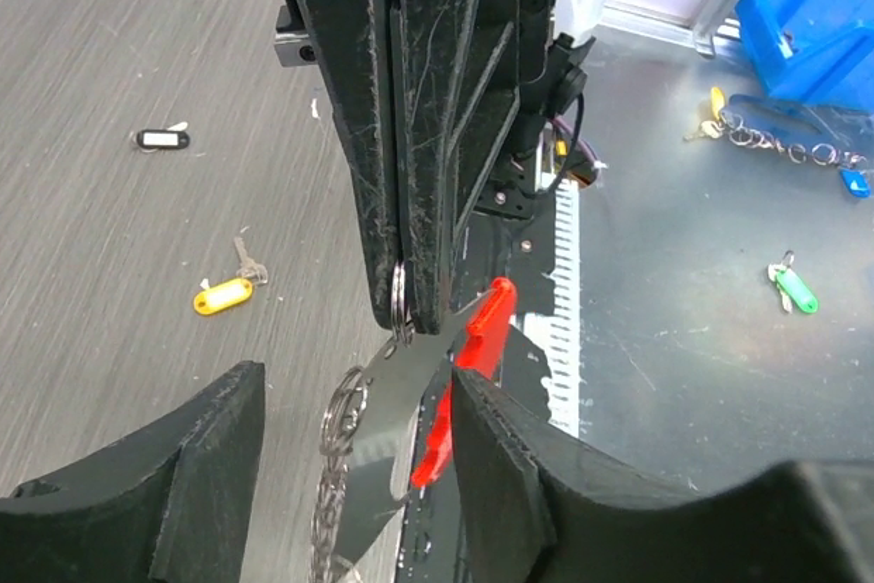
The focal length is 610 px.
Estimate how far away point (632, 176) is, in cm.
63.8
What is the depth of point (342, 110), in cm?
12.5
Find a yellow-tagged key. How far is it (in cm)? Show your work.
Pixel: (230, 292)
Edge pixels: (194, 308), (252, 285)
Apparent size = √((252 − 194)² + (308 − 285)²) = 62 px
Physical size ≈ 5.0 cm
Distance = focal length × physical size / apparent size = 610 × 5.0 / 62 = 49.2 cm
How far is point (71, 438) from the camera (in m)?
0.426
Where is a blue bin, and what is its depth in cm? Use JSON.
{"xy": [826, 45], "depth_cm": 66.4}
